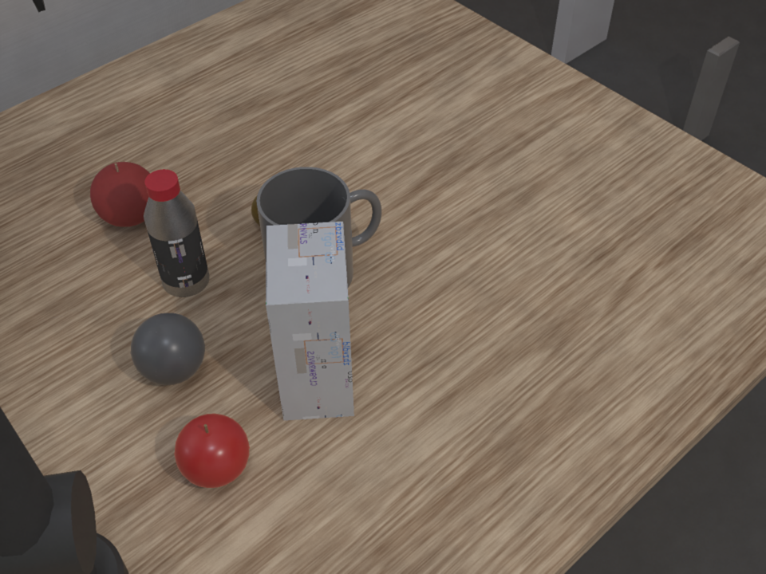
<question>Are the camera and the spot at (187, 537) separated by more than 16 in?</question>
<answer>Yes</answer>
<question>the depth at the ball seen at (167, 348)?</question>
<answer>32.2 in</answer>
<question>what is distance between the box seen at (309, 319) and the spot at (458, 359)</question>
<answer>8.0 in</answer>
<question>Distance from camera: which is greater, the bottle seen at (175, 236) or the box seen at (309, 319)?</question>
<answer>The bottle</answer>
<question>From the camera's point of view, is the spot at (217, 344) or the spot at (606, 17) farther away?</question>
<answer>The spot at (606, 17)</answer>
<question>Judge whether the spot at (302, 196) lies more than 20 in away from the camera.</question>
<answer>Yes</answer>
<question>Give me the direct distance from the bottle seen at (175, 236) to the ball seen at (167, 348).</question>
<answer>4.5 in</answer>
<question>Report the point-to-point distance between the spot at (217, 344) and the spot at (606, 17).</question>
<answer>84.0 in</answer>
